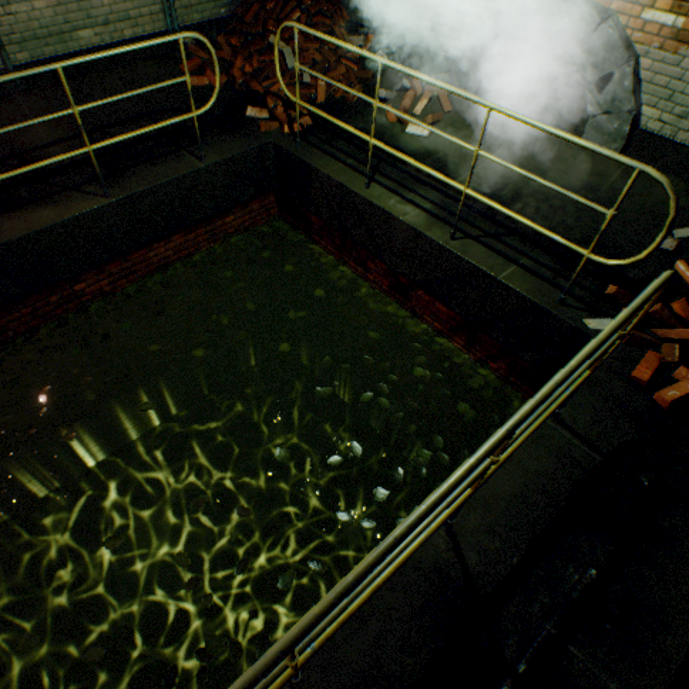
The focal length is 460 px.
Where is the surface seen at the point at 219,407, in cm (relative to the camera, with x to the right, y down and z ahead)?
(-240, 124, 854)

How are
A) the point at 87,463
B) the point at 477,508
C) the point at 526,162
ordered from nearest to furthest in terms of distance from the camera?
the point at 477,508
the point at 526,162
the point at 87,463

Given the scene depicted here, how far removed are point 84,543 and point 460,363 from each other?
653 cm

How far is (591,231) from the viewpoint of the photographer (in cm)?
490

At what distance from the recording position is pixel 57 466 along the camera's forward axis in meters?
6.80

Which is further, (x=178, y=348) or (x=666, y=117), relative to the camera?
(x=178, y=348)

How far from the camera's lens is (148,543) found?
7270 millimetres

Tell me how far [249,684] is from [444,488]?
0.89 metres

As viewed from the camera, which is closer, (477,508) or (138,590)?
(477,508)

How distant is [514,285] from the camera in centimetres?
448

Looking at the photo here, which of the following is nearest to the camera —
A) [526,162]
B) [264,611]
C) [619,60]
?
[619,60]

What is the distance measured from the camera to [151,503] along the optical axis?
24.7 feet

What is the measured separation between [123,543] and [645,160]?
8.86 meters

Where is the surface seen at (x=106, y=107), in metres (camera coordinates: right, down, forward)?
(-3.15, -3.10, 6.01)

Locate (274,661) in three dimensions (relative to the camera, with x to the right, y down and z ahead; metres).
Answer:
(-0.21, 0.94, 1.28)

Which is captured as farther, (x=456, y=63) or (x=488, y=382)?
(x=456, y=63)

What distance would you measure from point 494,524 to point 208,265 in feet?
17.4

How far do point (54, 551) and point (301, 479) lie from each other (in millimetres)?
4157

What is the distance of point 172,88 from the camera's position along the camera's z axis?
21.3 ft

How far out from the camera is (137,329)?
21.0 feet

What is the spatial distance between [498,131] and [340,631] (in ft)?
18.7

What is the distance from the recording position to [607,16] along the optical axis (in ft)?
15.8

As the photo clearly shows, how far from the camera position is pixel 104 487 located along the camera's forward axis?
7.38 m
